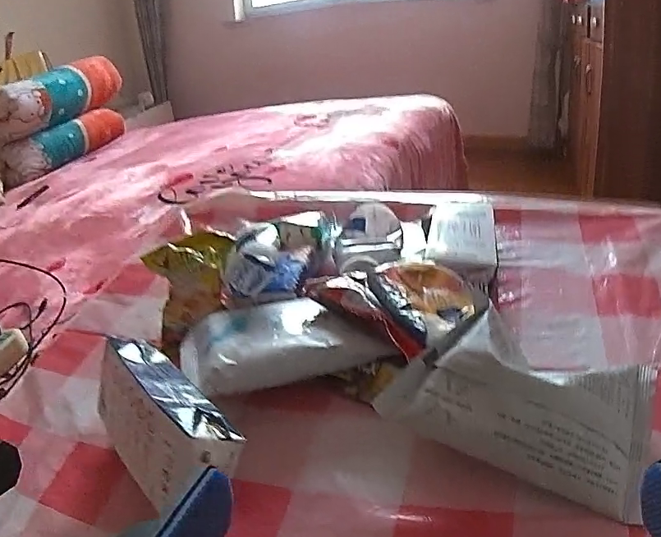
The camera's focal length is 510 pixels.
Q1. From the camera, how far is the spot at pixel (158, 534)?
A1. 82 mm

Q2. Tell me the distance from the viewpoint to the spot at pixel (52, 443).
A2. 310 mm

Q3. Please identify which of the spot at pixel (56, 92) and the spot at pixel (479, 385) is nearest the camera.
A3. the spot at pixel (479, 385)

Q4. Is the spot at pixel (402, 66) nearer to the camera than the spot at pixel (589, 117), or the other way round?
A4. the spot at pixel (589, 117)

